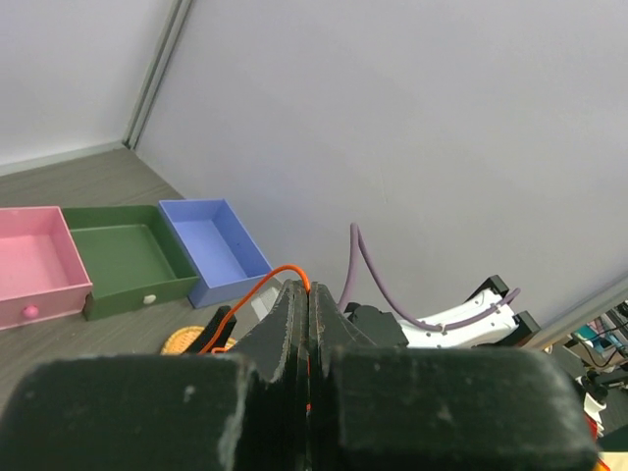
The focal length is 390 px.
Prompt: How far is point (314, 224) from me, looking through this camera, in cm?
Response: From the lens, point (314, 224) is about 89.7 centimetres away.

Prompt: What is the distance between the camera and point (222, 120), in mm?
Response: The estimated depth of point (222, 120) from the camera is 879 millimetres.

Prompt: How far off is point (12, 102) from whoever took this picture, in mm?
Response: In camera coordinates, point (12, 102) has a depth of 654 millimetres.

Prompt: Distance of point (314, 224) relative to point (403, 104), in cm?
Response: Measured in 3D, the distance from point (403, 104) to point (314, 224) is 32.6 centimetres.

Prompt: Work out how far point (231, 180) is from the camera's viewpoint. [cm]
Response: From the viewpoint of this photo, point (231, 180) is 93.2 centimetres away.

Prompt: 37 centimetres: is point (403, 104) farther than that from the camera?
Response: Yep

